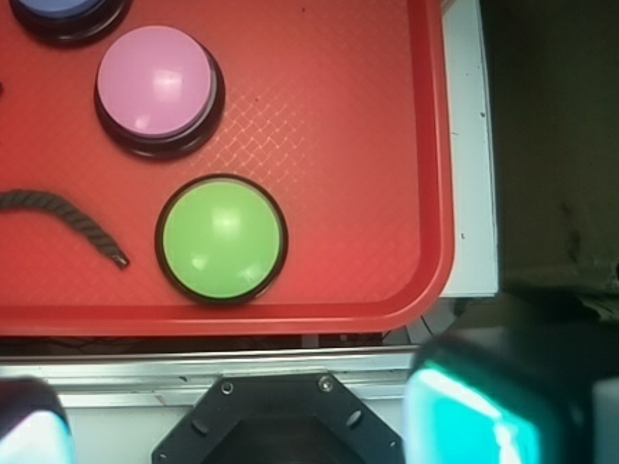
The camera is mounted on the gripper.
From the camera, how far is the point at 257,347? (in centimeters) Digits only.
29.3

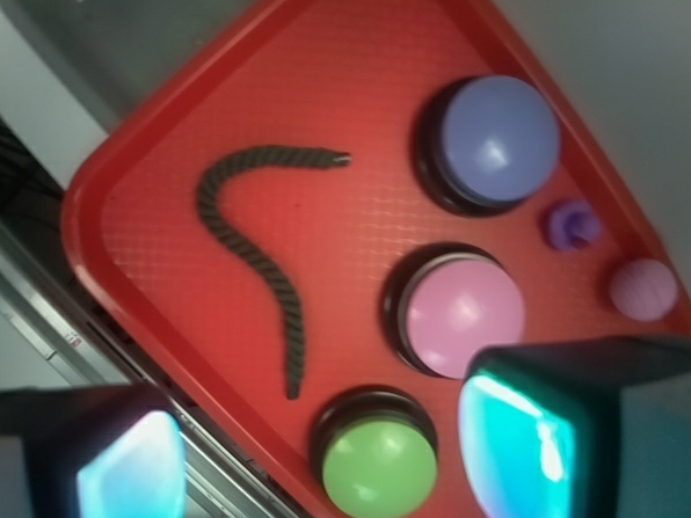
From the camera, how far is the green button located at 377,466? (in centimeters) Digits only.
21.9

